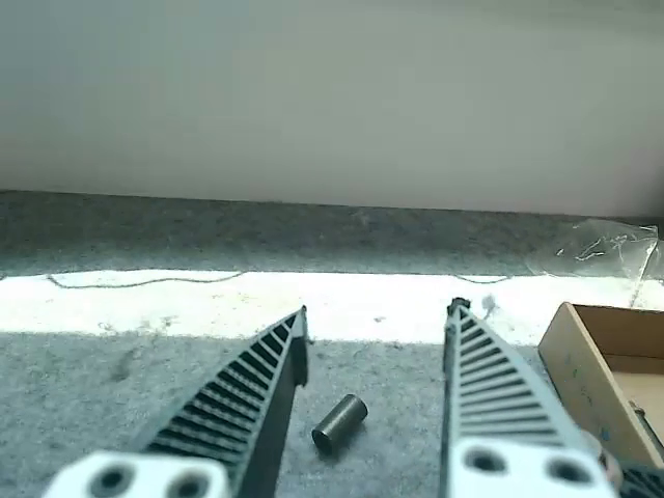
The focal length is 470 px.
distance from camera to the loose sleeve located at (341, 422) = 275 mm
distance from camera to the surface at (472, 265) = 448 mm
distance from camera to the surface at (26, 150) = 439 mm
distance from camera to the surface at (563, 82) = 465 mm
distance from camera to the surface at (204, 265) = 401 mm
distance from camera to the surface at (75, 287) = 360 mm
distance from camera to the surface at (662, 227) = 558 mm
